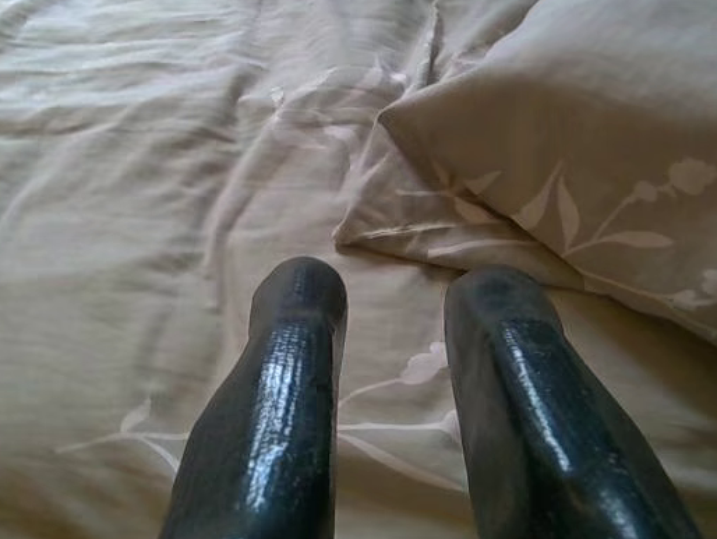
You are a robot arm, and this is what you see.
dist the surface at (368,356) to the surface at (695,23) (inches) = 7.8
camera range to the surface at (87,306) (inches) = 11.1
farthest of the surface at (430,57) and the surface at (530,370) = surface at (430,57)
depth to the surface at (368,356) (inches) = 10.2
camera depth of the surface at (398,524) (inches) = 9.1
camera-to-surface at (695,23) distance (inches) = 9.1
Distance (the surface at (87,306), the surface at (530,370)) (inches) = 10.4
